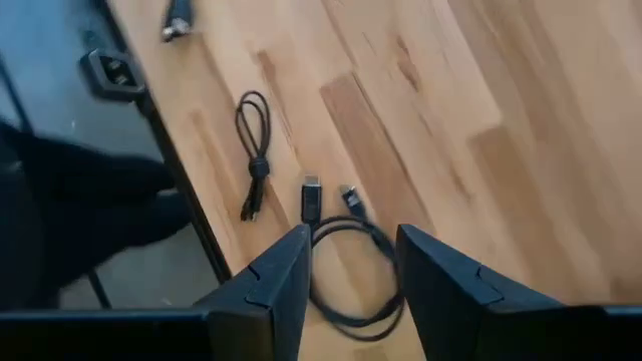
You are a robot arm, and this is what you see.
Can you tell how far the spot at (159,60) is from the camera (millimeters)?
369
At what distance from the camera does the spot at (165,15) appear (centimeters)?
35.9
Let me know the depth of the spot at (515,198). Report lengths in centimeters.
27.3
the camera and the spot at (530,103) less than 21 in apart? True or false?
True
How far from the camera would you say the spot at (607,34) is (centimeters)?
23.9
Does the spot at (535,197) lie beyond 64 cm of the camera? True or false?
False
